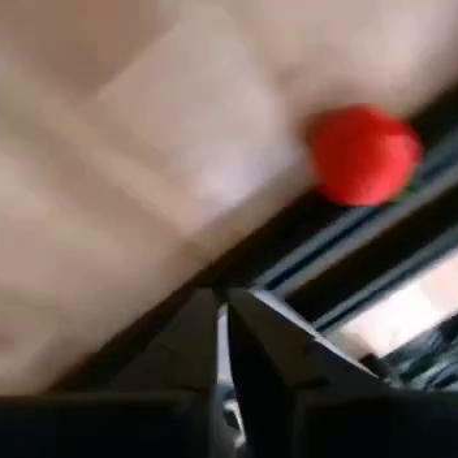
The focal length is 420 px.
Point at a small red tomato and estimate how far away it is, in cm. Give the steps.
Position in the image: (363, 154)
Endpoints: (355, 104), (376, 205)
Span in the image = √((376 − 355)² + (205 − 104)²) = 103 px
True span ≈ 3.6 cm
Distance from the camera = focal length × true span / span in the image = 420 × 3.6 / 103 = 14.7 cm
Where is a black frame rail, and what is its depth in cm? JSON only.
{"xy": [441, 194], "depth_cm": 19.1}
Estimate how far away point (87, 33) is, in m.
0.113
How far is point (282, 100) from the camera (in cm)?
14.4
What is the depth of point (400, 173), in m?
0.145
